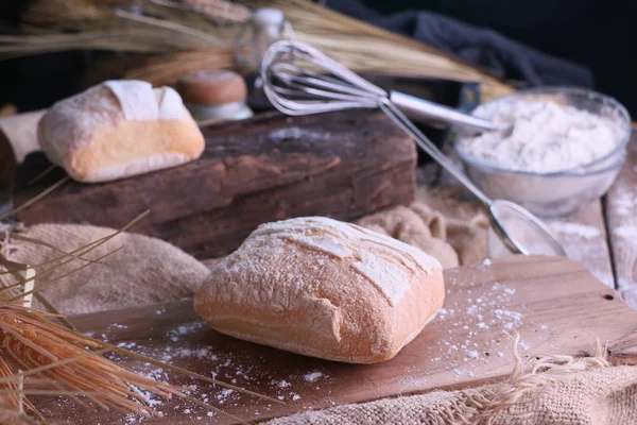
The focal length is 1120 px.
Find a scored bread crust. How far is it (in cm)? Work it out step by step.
Position in the image: (324, 291)
Opposite edges: (203, 287), (443, 295)
Size in the image = sqrt((443 - 203)**2 + (295 - 287)**2) = 240 px
Actual size ~ 13.1 cm
Distance from the camera = focal length * actual size / size in the image = 1120 * 13.1 / 240 = 61.1 cm
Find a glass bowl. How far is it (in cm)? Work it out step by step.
Position in the image: (555, 183)
Opposite edges: (489, 196), (630, 121)
Size in the image = sqrt((630 - 489)**2 + (196 - 121)**2) = 160 px
Actual size ~ 11.9 cm
Distance from the camera = focal length * actual size / size in the image = 1120 * 11.9 / 160 = 83.3 cm
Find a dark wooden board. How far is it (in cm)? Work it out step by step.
Position in the image: (250, 181)
Opposite edges: (20, 219), (415, 152)
Size in the image = sqrt((415 - 20)**2 + (219 - 152)**2) = 401 px
Actual size ~ 29.0 cm
Distance from the camera = focal length * actual size / size in the image = 1120 * 29.0 / 401 = 81.0 cm
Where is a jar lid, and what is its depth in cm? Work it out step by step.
Position in the image: (212, 87)
Opposite edges: (176, 87), (246, 87)
Size in the image = 246 - 176 = 70 px
Actual size ~ 5.5 cm
Distance from the camera = focal length * actual size / size in the image = 1120 * 5.5 / 70 = 88.0 cm
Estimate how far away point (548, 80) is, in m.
1.095
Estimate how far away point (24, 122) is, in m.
0.903
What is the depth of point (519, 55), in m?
1.080
